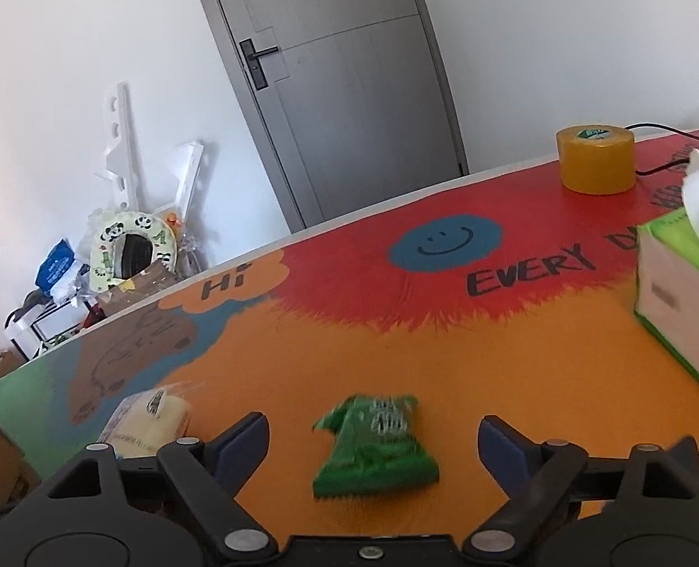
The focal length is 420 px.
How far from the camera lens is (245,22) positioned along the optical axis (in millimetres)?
1457

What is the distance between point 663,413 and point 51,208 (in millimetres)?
2230

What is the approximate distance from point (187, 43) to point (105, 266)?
0.972m

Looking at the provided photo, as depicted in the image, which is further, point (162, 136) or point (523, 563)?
point (162, 136)

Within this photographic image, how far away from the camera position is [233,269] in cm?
43.4

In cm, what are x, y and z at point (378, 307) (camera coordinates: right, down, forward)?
(2.0, 1.7, 29.0)

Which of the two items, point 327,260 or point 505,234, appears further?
point 327,260

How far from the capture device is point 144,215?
4.737ft

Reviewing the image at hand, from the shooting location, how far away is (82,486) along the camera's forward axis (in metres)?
0.071

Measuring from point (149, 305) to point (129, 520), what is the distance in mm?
433

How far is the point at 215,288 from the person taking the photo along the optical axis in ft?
1.356

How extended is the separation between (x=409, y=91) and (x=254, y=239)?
96.4 cm

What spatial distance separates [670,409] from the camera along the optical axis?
144mm

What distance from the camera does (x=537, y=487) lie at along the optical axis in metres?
0.067

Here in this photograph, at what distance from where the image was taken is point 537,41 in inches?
35.52

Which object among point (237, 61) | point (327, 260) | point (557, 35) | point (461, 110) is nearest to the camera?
point (327, 260)

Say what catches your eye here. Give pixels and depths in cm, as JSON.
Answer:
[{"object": "small green snack packet", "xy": [372, 450], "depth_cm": 15.1}, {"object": "yellow tape roll", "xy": [594, 161], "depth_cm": 32.0}]

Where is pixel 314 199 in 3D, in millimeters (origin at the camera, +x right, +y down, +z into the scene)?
(-159, -379, 1866)
